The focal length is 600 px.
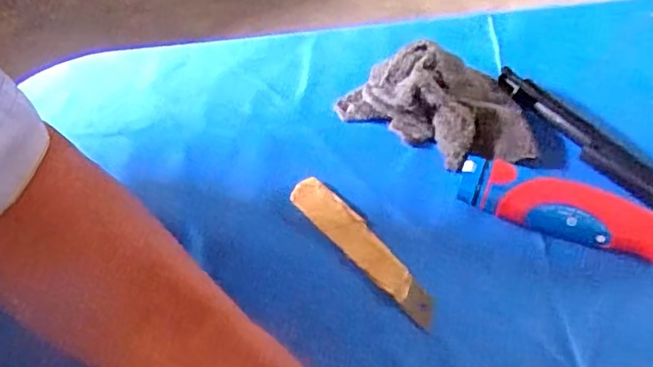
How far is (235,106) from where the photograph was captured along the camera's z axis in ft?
1.432

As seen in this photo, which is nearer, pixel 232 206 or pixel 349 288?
pixel 349 288

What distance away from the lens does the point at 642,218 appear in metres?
0.332

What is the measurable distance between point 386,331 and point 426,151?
0.414 feet

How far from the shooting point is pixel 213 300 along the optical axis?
0.271m

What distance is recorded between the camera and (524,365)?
304mm

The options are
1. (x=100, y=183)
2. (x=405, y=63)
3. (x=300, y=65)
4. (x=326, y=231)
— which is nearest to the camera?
(x=100, y=183)

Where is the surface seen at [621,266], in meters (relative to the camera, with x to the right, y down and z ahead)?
(0.163, 0.046, 0.329)

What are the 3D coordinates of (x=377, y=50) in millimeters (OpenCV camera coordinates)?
(38, -99, 445)

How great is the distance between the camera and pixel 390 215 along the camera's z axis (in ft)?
1.194

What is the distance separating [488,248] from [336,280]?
0.089m

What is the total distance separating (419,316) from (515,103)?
0.541ft

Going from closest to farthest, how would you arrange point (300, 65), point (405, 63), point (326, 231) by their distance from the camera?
point (326, 231) → point (405, 63) → point (300, 65)

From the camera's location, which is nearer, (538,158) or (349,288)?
(349,288)

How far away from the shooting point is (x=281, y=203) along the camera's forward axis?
37.2 cm

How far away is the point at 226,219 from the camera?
14.57 inches

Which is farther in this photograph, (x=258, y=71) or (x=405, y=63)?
(x=258, y=71)

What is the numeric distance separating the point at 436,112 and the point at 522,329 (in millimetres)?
144

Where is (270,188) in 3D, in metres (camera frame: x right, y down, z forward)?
(-0.036, 0.003, 0.379)

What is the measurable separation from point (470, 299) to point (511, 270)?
0.029 metres

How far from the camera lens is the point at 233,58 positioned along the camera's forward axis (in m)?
0.472

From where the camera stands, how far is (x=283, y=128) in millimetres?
416

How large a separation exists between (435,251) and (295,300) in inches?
3.40
